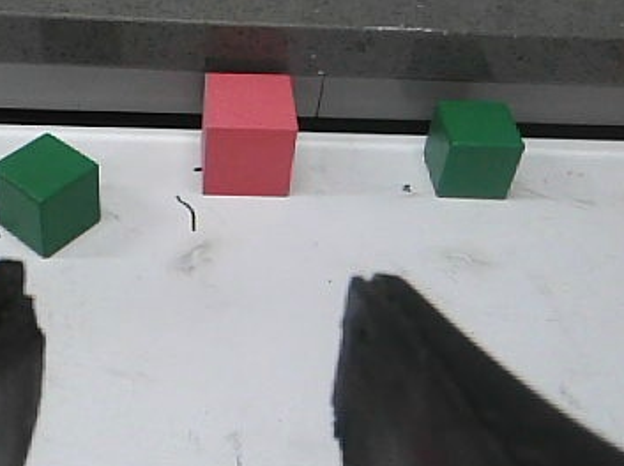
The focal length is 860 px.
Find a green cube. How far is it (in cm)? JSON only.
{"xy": [46, 184], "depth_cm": 51.9}
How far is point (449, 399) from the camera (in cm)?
8.6
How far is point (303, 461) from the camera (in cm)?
44.1
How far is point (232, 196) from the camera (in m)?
0.59
